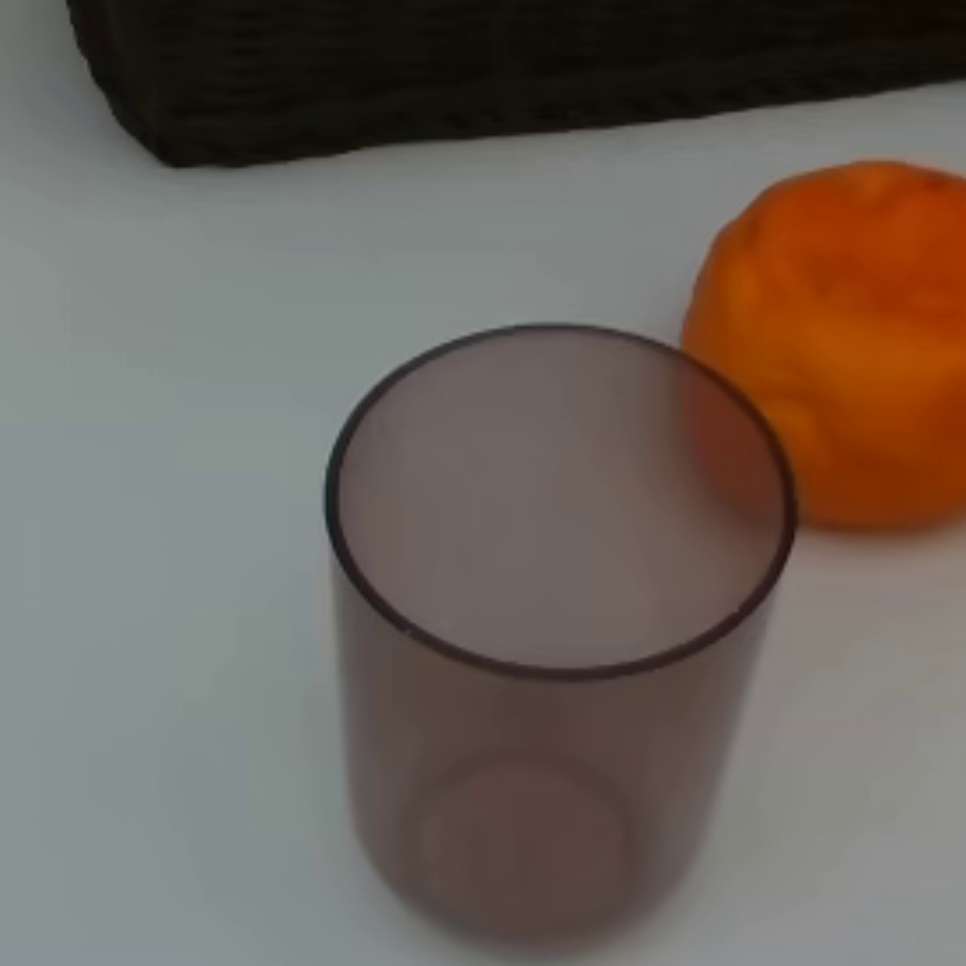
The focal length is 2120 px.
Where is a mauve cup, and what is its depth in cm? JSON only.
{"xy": [565, 512], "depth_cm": 37.7}
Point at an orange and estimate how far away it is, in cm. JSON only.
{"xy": [883, 302], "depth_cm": 41.6}
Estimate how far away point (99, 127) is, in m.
0.527
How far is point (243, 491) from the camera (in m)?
0.461
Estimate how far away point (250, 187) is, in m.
0.513
